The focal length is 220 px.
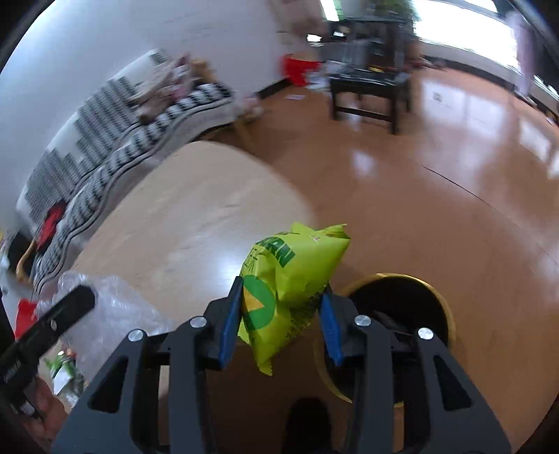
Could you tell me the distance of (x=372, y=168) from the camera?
2.836 feet

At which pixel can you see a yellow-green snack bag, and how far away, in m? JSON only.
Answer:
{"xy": [283, 290], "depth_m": 0.096}

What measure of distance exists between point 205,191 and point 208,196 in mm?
17

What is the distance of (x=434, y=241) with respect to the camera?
1.959 ft

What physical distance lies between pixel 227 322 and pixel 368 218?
0.744 meters

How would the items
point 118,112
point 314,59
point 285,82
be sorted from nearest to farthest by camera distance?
point 118,112
point 314,59
point 285,82

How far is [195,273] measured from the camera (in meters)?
0.254

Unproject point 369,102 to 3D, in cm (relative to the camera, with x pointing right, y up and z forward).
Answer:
(61.7, 87.4, 121.0)

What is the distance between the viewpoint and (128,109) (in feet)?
3.146

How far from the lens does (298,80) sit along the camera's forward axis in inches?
66.66

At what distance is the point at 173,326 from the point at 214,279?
82 mm

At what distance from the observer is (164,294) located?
0.251m

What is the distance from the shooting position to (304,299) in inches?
3.89

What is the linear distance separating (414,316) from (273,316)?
0.445 m

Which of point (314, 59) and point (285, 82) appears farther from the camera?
point (285, 82)

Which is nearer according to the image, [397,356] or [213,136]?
[397,356]

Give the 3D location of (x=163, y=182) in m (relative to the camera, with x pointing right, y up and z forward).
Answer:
(-0.273, 0.106, 0.438)

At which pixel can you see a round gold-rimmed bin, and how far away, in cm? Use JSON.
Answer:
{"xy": [401, 300], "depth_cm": 39.3}

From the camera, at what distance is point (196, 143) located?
1.637 ft
